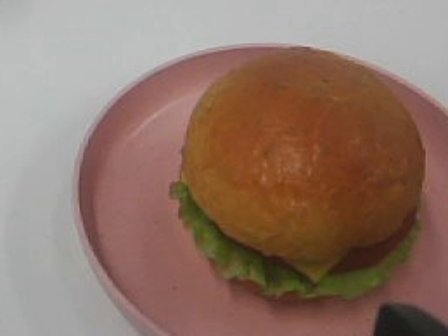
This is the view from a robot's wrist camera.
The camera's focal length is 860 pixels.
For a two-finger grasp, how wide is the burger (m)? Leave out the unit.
0.093
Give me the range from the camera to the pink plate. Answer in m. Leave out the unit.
0.405
